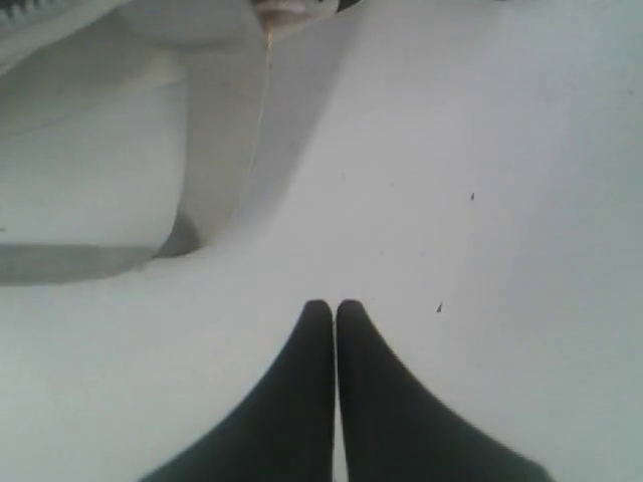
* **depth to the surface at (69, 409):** 9.6 in
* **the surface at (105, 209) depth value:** 9.3 in
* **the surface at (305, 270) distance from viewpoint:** 9.6 in
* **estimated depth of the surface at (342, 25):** 9.3 in
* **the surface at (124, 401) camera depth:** 9.6 in
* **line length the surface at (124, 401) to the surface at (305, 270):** 4.3 in
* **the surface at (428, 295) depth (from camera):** 9.7 in
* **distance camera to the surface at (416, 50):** 9.3 in
